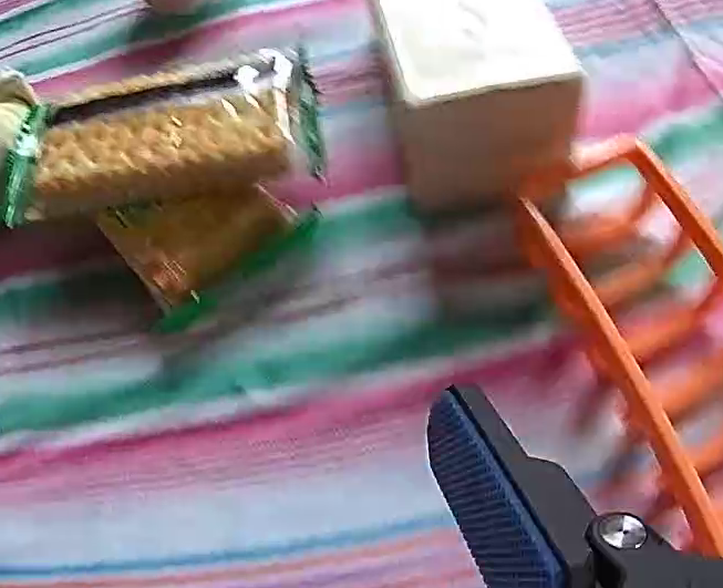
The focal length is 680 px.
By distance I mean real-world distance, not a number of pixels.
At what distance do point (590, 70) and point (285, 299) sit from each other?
0.141 meters

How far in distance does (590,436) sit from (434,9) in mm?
127

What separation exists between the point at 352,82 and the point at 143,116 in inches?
3.32

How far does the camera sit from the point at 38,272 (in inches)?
8.60

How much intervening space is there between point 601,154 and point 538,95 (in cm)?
3.0

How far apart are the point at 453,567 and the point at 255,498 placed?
5.4 cm

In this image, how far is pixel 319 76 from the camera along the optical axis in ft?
0.818

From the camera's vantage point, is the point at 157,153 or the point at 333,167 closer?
the point at 157,153

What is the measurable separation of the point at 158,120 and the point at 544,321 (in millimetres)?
129

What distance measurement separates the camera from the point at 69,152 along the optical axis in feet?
0.640

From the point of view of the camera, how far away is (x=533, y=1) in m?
0.184

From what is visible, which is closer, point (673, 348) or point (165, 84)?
point (673, 348)

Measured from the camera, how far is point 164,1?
10.49 inches

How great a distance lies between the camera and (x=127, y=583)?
16.1cm

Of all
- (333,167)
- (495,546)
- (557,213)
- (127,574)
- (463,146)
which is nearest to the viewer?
(495,546)

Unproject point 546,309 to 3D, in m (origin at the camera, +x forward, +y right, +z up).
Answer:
(0.191, 0.053, -0.005)

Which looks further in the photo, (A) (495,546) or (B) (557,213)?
(B) (557,213)

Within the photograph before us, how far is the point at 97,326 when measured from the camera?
0.205 metres

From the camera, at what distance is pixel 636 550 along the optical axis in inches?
3.06

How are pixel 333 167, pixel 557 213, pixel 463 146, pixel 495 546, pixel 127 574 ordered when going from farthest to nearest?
pixel 333 167 > pixel 557 213 > pixel 463 146 > pixel 127 574 > pixel 495 546

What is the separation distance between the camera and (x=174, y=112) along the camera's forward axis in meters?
0.197

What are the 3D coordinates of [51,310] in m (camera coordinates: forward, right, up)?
(0.210, -0.102, -0.007)

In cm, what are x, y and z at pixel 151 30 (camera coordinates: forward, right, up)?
(28.1, -9.3, 11.9)
